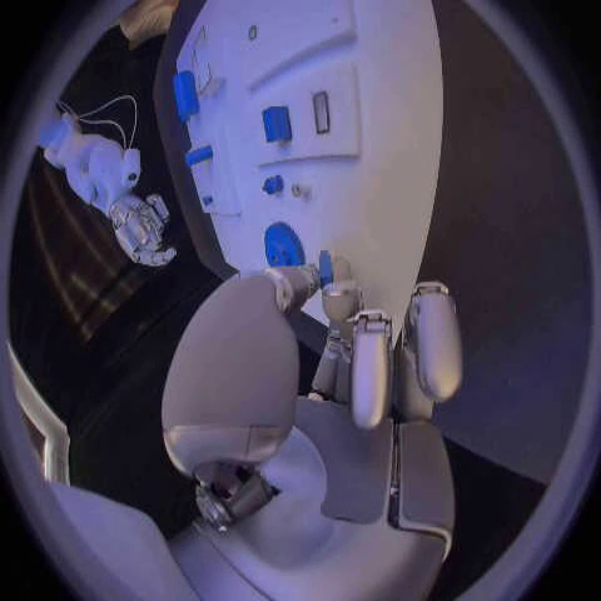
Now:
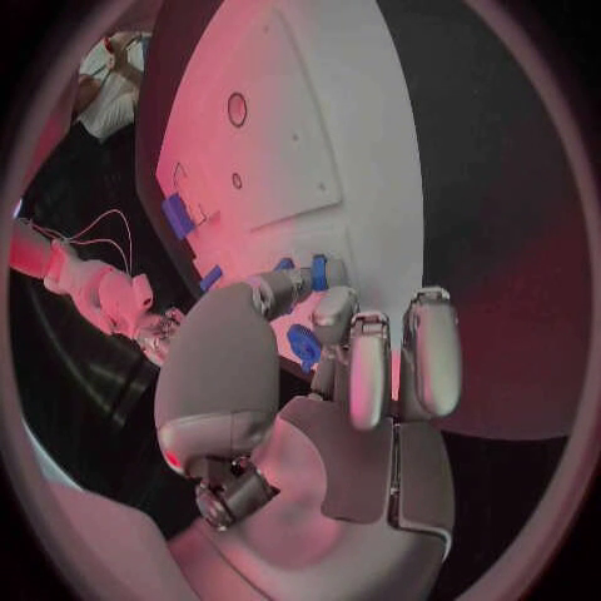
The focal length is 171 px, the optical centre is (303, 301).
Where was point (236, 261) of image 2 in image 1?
[229, 137]
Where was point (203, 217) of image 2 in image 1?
[208, 79]
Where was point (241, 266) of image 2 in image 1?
[233, 142]
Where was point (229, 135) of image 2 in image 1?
out of view
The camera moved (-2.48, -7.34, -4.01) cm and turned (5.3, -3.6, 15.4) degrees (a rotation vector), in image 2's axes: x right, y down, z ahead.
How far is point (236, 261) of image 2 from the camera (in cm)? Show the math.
Same point in image 1: (229, 137)
Lens distortion: too large to triangulate
Depth ≈ 22.3 cm
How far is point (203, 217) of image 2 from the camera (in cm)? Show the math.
Same point in image 1: (208, 79)
Lens distortion: too large to triangulate
Depth ≈ 17.3 cm
